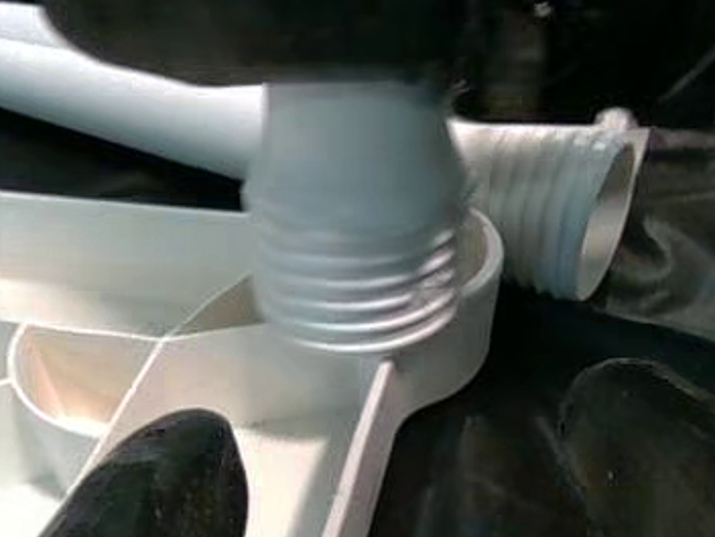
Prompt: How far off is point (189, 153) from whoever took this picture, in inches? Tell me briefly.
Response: The camera is separated from point (189, 153) by 11.4in.

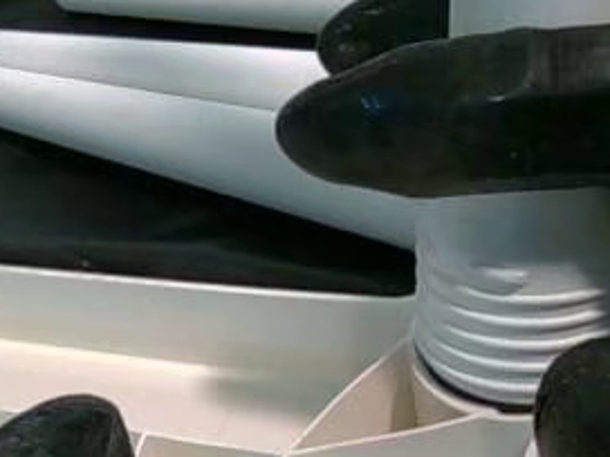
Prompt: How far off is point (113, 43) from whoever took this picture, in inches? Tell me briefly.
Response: The camera is separated from point (113, 43) by 15.7in.

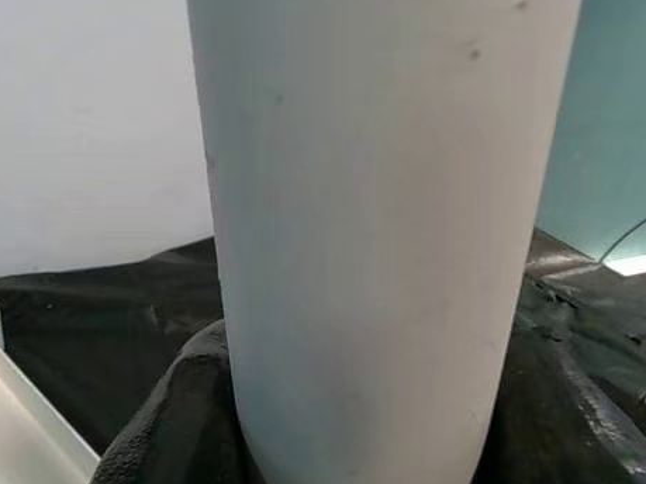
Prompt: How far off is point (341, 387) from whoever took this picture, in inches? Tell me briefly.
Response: The camera is separated from point (341, 387) by 2.3in.

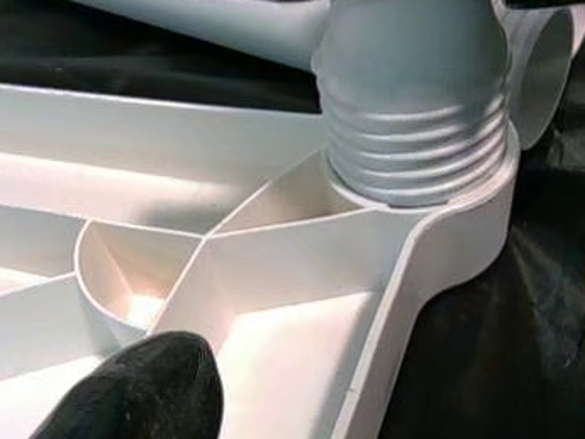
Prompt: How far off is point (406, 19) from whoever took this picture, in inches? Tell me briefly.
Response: The camera is separated from point (406, 19) by 5.9in.

